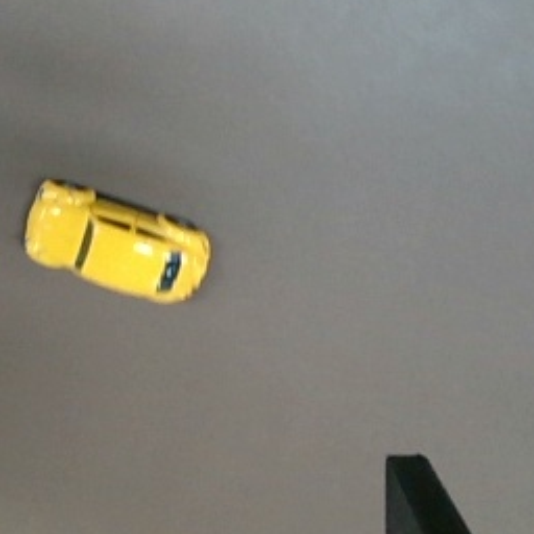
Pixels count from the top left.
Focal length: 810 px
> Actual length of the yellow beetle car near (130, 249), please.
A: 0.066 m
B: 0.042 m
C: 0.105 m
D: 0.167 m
C
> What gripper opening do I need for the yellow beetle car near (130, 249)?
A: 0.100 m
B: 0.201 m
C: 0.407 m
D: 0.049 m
D
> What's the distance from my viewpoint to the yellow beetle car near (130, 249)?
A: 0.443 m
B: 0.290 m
A
